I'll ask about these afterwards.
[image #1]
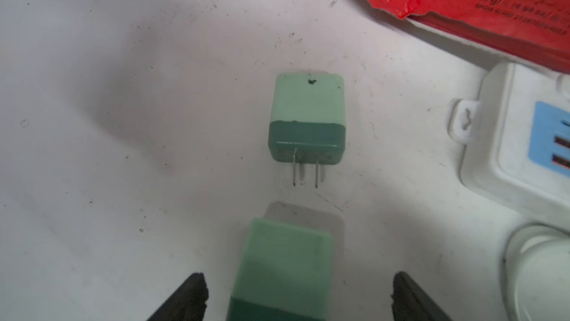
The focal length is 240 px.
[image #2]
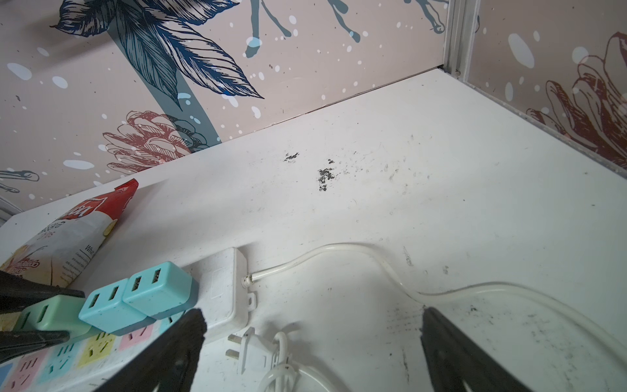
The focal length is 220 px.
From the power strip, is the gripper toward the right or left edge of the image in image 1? left
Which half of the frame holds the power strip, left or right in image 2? left
